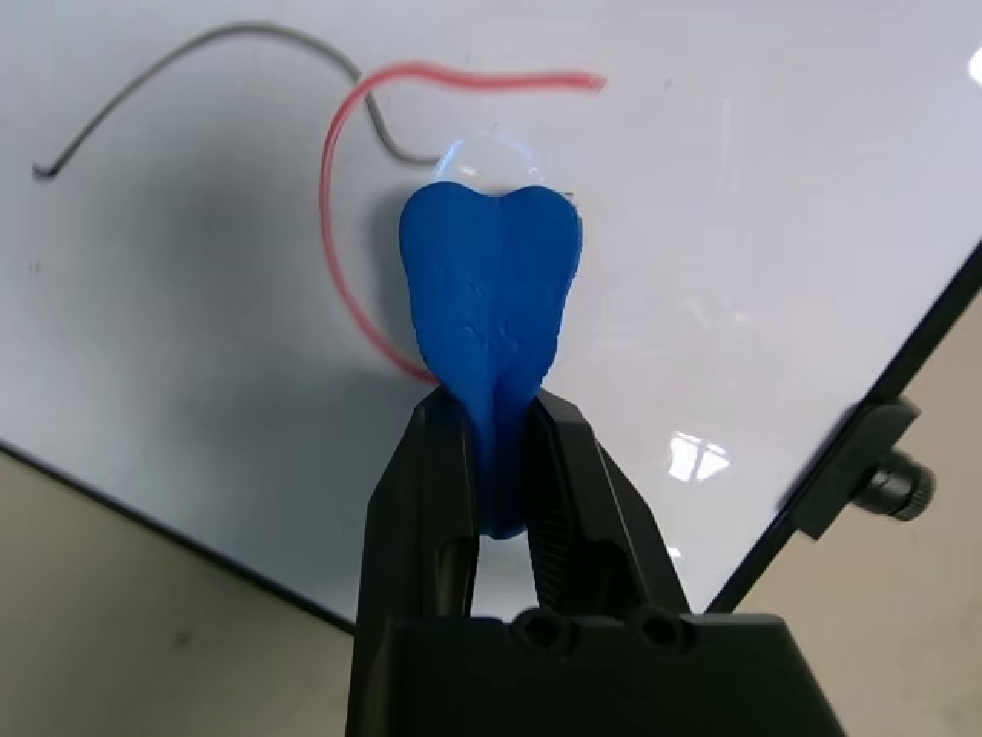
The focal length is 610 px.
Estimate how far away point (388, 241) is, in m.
0.15
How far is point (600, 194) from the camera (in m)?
0.14
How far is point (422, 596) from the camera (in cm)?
7.6
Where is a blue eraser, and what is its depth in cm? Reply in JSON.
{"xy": [488, 261], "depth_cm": 12.0}
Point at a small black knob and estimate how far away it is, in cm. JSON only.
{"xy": [901, 484], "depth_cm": 16.4}
